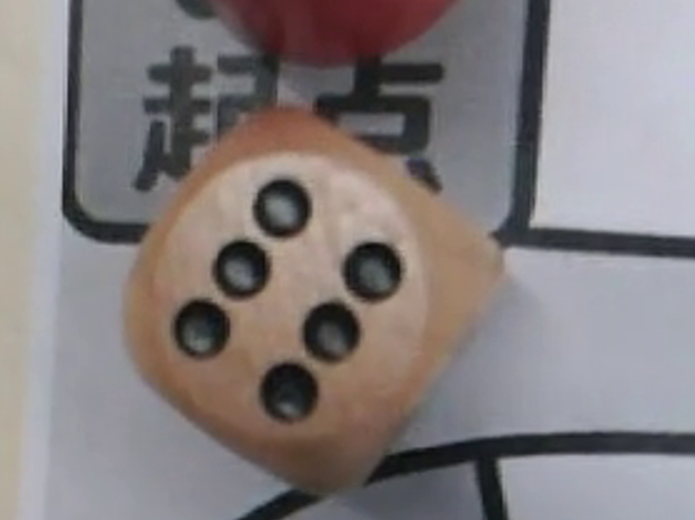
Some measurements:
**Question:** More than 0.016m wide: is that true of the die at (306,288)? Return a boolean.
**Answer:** True

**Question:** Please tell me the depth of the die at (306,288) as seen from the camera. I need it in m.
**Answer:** 0.110

